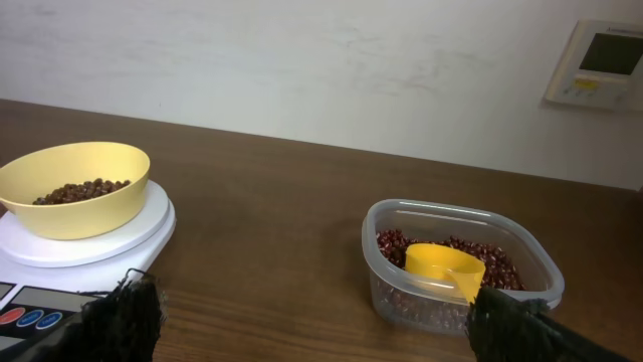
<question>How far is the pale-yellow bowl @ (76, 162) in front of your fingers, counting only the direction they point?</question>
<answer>24.2 centimetres</answer>
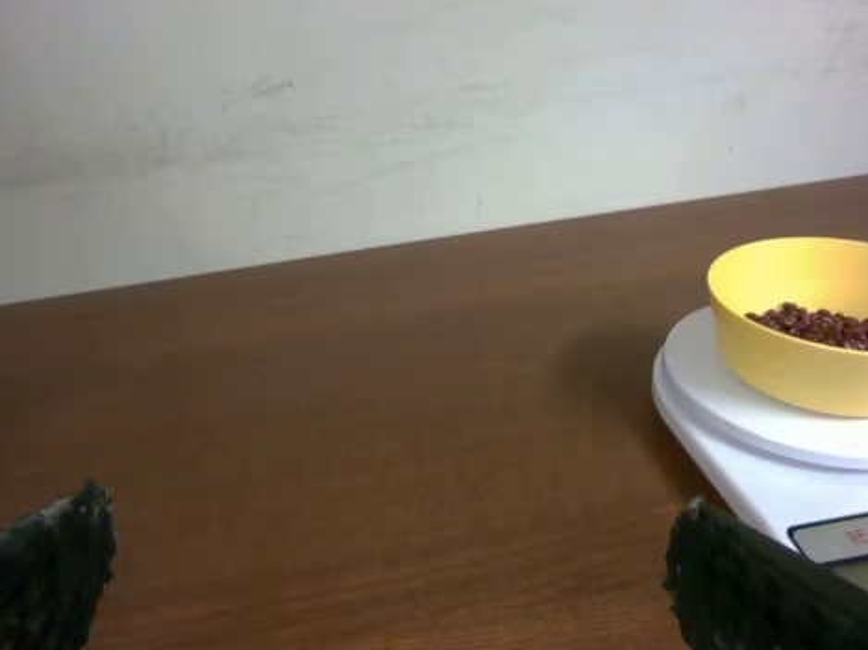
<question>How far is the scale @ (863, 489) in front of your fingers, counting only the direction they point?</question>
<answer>13.5 centimetres</answer>
